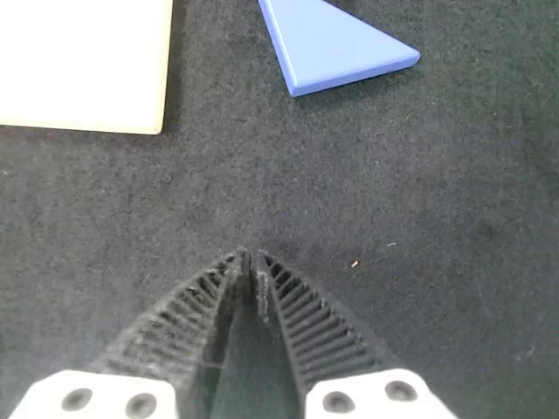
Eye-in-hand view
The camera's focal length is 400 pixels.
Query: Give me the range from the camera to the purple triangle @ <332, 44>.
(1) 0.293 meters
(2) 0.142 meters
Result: (2) 0.142 meters
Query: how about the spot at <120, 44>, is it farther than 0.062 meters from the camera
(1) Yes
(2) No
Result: (1) Yes
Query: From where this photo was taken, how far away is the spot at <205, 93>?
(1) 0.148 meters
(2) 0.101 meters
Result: (1) 0.148 meters
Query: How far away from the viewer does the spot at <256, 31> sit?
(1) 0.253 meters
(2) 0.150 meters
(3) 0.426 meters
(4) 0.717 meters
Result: (2) 0.150 meters
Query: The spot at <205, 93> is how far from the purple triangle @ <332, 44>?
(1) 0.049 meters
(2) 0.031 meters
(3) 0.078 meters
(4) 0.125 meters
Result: (1) 0.049 meters
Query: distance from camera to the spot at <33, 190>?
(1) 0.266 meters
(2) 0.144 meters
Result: (2) 0.144 meters
